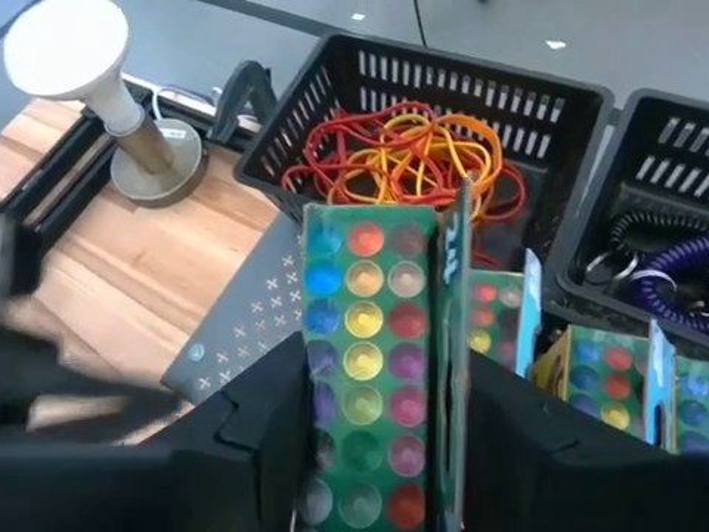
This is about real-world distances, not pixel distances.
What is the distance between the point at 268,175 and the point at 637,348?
18.5 centimetres

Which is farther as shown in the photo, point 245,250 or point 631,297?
point 245,250

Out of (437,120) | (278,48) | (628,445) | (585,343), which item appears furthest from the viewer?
(278,48)

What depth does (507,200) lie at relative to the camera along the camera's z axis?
0.264 meters

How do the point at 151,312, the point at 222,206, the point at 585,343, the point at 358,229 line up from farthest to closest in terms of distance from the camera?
the point at 222,206 > the point at 151,312 > the point at 585,343 > the point at 358,229

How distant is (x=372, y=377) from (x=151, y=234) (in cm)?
42.9

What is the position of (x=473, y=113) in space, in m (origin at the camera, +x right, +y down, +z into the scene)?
(0.065, -0.084, 0.266)

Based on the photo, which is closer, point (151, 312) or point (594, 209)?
point (594, 209)

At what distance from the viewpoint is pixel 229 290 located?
0.875ft

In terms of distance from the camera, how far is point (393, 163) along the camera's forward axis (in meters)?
0.265

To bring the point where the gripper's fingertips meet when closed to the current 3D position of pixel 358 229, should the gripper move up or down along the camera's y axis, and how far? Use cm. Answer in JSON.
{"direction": "up", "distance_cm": 2.6}

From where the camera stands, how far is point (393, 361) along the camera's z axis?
0.282 ft

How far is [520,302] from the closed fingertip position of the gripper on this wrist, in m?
0.048

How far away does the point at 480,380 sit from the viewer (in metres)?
0.082

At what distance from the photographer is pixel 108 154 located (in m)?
0.490

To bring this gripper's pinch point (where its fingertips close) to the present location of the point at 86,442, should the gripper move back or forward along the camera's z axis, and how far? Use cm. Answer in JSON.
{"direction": "forward", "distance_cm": 6.0}

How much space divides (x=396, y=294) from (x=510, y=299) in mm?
60

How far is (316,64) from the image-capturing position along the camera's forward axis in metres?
0.264

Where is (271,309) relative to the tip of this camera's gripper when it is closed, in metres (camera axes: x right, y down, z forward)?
(-0.051, 0.004, 0.149)

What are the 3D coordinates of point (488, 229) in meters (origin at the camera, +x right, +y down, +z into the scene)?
(0.072, -0.019, 0.262)

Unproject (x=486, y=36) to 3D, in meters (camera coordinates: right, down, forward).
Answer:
(0.448, -0.782, 1.649)

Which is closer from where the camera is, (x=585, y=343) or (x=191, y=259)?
(x=585, y=343)

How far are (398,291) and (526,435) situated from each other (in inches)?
1.31

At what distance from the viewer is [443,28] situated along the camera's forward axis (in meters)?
1.689

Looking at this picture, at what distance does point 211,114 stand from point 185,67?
4.965ft

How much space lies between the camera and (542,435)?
2.54 inches

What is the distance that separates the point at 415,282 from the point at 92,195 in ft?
1.628
